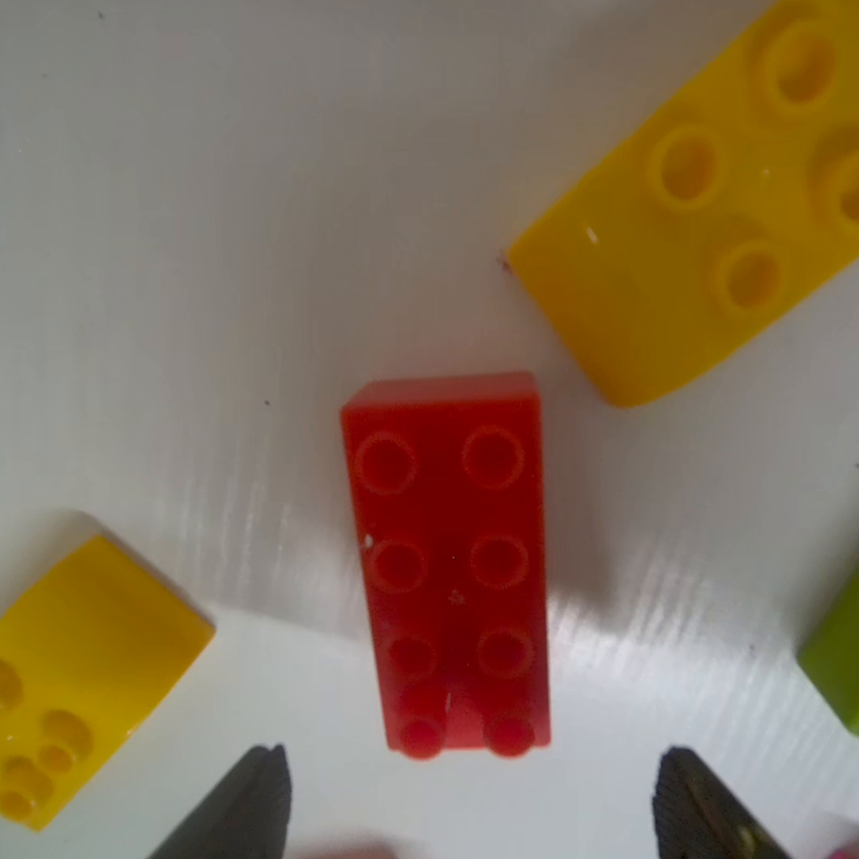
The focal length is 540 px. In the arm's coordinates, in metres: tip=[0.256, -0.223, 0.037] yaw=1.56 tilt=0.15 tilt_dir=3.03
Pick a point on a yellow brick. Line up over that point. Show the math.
Yellow brick: pixel (810, 140)
Where the gripper would land: (472, 757)
Gap right in the image ≈ 0.044 m
Gap up in the image ≈ 0.093 m
Image right, in the arm's axes = (cos(yaw), sin(yaw)) = (cos(1.56), sin(1.56)) = (0.011, 1.000)
Image up, in the arm's axes = (-sin(yaw), cos(yaw)) = (-1.000, 0.011)
Move = gap right * image right + gap up * image up = 0.044 * (0.011, 1.000) + 0.093 * (-1.000, 0.011) = (-0.093, 0.045) m
Target = tip + move = (0.256, -0.223) + (-0.093, 0.045) = (0.163, -0.178) m
Length of the move = sqrt((-0.093)^2 + 0.045^2) = 0.103 m
Lined up to begin with (within 0.02 m)? 0.103 >= 0.02, so no
